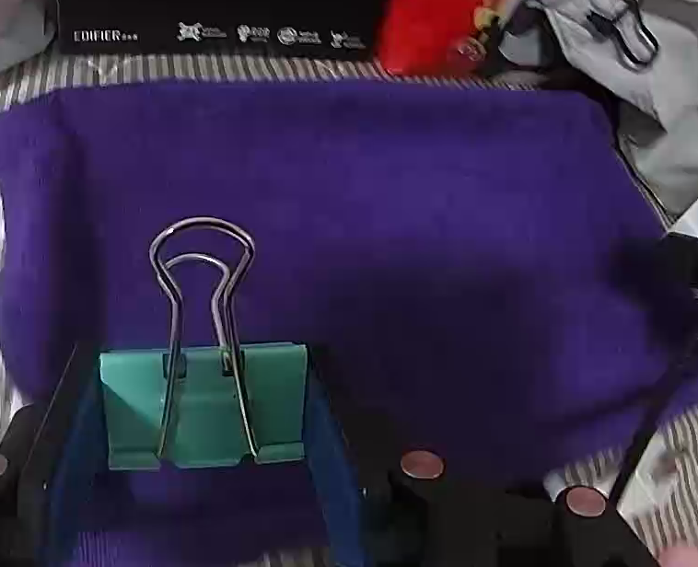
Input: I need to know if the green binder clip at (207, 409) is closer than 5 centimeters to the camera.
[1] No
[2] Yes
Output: 1
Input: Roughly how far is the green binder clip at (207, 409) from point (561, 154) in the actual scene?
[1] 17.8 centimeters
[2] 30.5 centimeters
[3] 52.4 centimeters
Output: 2
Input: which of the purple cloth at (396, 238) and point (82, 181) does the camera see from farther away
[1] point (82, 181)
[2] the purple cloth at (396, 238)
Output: 2
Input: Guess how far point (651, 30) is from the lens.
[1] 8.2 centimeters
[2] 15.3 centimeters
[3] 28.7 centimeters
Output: 3
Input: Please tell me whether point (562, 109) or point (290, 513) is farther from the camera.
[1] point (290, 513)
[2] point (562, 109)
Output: 2
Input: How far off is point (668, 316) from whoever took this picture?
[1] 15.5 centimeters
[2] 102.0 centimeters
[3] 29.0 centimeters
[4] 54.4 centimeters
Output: 3
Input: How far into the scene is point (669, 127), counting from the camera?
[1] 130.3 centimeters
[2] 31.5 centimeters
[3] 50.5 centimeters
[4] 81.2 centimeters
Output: 2
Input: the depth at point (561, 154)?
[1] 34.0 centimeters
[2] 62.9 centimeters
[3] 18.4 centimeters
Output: 1
